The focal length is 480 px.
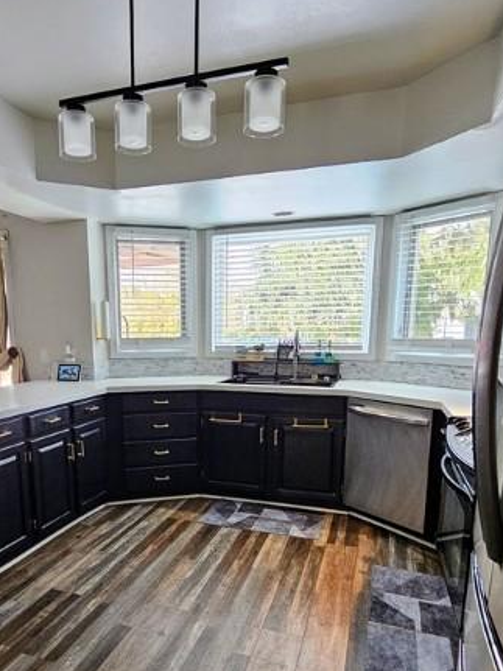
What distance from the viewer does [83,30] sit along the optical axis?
7.32 ft

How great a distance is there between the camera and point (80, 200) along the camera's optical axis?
3428mm

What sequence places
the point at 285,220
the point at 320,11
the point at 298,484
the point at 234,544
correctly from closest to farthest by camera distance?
the point at 320,11, the point at 234,544, the point at 298,484, the point at 285,220

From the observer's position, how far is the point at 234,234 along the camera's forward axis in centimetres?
434

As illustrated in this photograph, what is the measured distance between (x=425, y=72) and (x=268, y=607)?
9.14ft

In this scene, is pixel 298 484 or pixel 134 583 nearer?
pixel 134 583

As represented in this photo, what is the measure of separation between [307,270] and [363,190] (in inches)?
38.2

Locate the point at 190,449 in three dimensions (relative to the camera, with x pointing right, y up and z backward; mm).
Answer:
(-506, -943, -3743)

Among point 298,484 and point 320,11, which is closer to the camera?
point 320,11

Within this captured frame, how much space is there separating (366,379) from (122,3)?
2986mm

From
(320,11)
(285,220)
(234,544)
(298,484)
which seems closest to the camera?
(320,11)

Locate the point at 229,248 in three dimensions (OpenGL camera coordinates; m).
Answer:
(-0.23, 0.71, -4.38)

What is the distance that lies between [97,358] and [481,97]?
9.66ft

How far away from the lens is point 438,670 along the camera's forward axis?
188 cm

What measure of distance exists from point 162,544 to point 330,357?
2051 mm

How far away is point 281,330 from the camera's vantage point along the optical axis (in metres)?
4.30

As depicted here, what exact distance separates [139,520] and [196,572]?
87 cm

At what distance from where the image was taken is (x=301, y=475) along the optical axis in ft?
11.7

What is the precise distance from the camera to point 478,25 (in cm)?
237

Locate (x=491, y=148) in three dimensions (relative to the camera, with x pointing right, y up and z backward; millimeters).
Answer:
(1153, 876, -2715)

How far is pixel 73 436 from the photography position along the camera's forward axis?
3135 mm

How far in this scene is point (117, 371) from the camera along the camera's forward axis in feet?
13.4

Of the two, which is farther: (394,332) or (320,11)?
(394,332)
